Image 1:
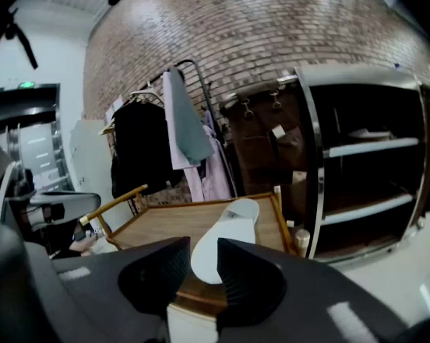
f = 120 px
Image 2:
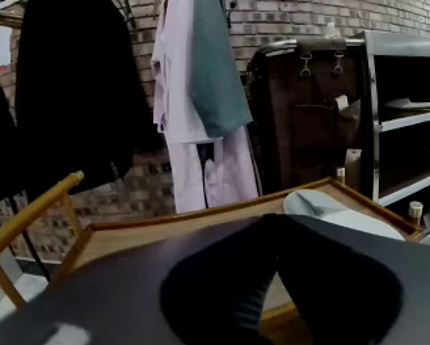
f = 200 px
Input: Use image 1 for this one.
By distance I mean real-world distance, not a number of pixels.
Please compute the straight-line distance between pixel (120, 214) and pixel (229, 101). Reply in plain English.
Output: They're about 76.3 inches apart.
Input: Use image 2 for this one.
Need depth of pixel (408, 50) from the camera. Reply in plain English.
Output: It's roughly 13.8 inches from the lens.
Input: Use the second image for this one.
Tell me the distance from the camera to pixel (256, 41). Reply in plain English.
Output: Somewhere near 30.3 inches.
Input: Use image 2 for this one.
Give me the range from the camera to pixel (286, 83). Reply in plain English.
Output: That's 18.7 inches.
